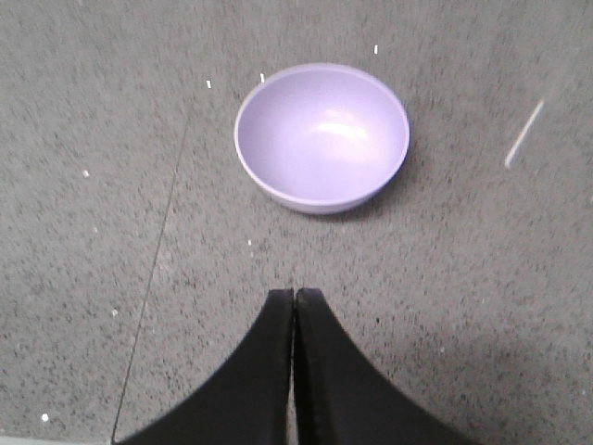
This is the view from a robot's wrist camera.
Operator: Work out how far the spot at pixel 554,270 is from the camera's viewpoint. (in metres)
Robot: 0.356
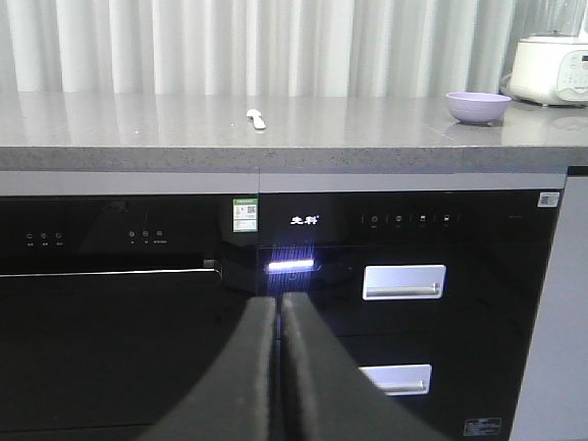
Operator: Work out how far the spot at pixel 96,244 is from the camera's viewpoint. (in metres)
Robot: 0.900
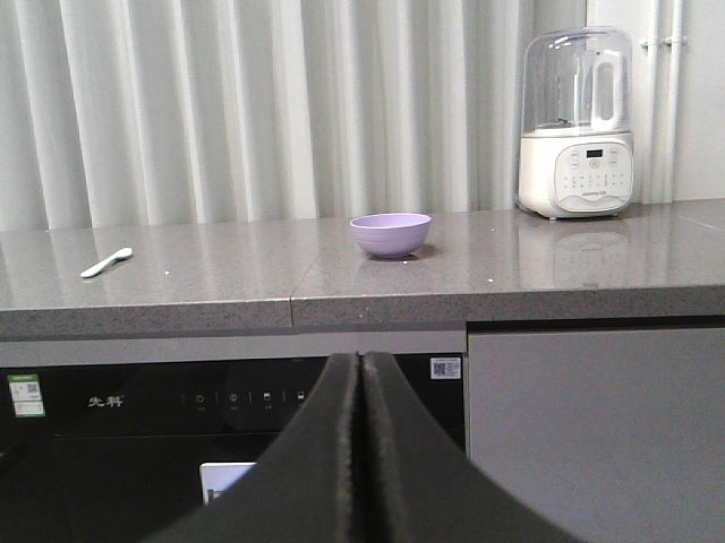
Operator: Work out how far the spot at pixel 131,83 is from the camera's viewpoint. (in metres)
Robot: 1.322
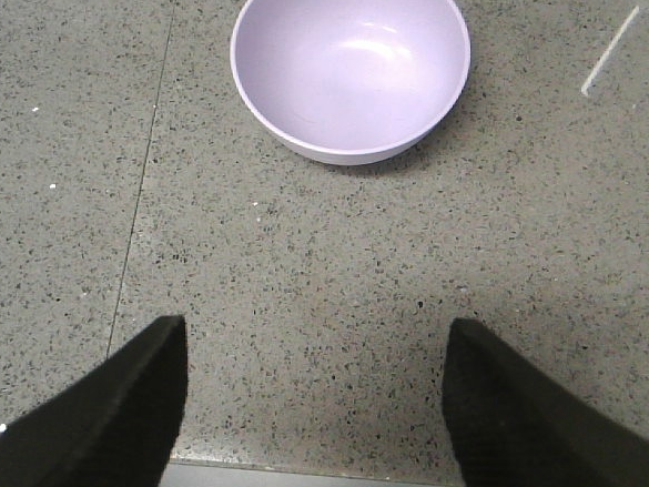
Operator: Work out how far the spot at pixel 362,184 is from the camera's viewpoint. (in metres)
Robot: 0.342
